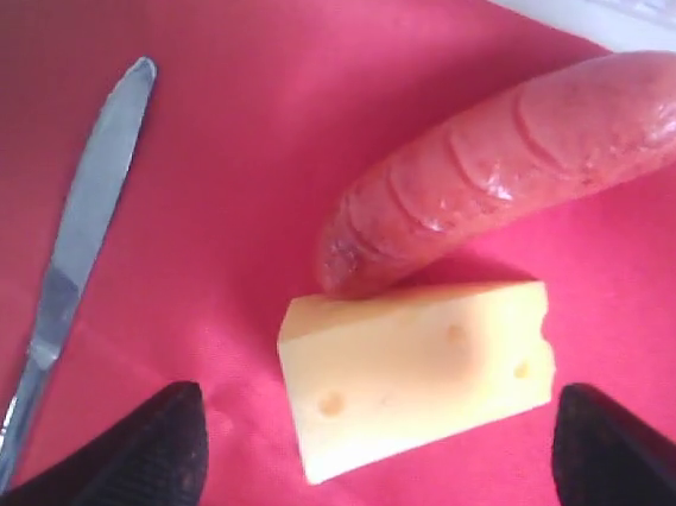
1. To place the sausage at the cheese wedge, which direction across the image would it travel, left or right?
Left.
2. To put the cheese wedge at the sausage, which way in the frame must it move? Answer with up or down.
Up.
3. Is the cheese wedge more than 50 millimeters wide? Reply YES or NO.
NO.
